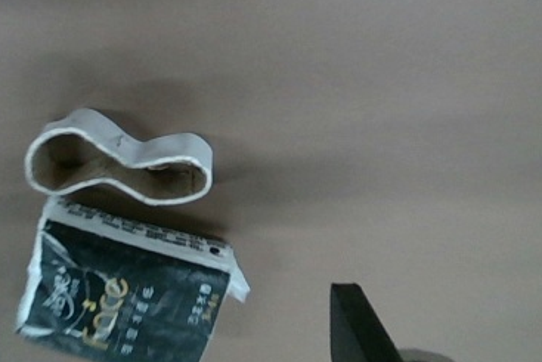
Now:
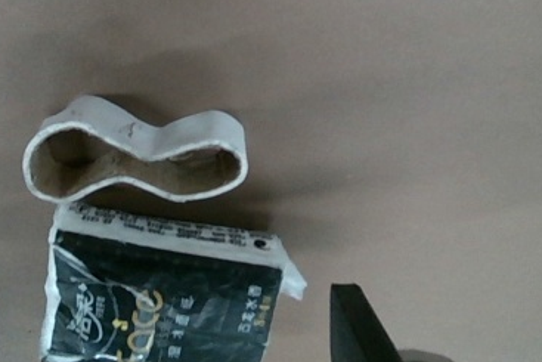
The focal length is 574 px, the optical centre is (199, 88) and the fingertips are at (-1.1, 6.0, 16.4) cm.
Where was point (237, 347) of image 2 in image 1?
[184, 336]
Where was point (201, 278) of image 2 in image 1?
[162, 273]
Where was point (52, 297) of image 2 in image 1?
[34, 277]
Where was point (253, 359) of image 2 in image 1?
[197, 348]
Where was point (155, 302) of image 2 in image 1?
[121, 289]
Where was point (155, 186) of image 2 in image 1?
[133, 190]
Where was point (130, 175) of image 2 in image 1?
[114, 177]
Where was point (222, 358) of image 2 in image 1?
[171, 344]
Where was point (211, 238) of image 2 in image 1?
[175, 241]
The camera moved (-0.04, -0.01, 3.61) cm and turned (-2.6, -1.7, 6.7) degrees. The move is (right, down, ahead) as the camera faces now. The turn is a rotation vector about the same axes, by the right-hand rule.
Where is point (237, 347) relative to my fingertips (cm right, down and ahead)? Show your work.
In image 1: (184, 336)
Lens distortion: small
With the camera's turn undone = (184, 336) rotated by (2.6, 1.7, -6.7) degrees = (228, 305)
Disparity in y = 305 - 347 = -42 px
Pixels from centre = 305 - 88 = 217 px
Depth = (focal length * move down - pixels from centre * move ahead) / disparity = (574 * (-0.01) - 217 * 3.61) / (-42) = (-5.74 - 783.37) / (-42) = -789.11 / (-42) = 18.8 cm
Right of the camera = (x - centre x) * depth / focal length = (237 - 199) * 18.8 / 574 = 1.2 cm
Down from the camera = (y - centre y) * depth / focal length = (347 - 88) * 18.8 / 574 = 8.5 cm
Offset = (right, down, depth) - fingertips = (1.2, 8.5, 18.8) - (-1.1, 6.0, 16.4) = (2.3, 2.5, 2.4) cm
Is that point where the fingertips would close? no
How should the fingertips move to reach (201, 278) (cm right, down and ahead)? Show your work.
In image 1: (162, 273)
Lens distortion: small
With the camera's turn undone = (162, 273) rotated by (2.6, 1.7, -6.7) degrees = (199, 247)
Disparity in y = 247 - 278 = -31 px
Pixels from centre = 247 - 88 = 159 px
Depth = (focal length * move down - pixels from centre * move ahead) / disparity = (574 * (-0.01) - 159 * 3.61) / (-31) = (-5.74 - 573.99) / (-31) = -579.73 / (-31) = 18.7 cm
Right of the camera = (x - centre x) * depth / focal length = (201 - 199) * 18.7 / 574 = 0.1 cm
Down from the camera = (y - centre y) * depth / focal length = (278 - 88) * 18.7 / 574 = 6.2 cm
Offset = (right, down, depth) - fingertips = (0.1, 6.2, 18.7) - (-1.1, 6.0, 16.4) = (1.2, 0.2, 2.3) cm
Is that point where the fingertips would close? no
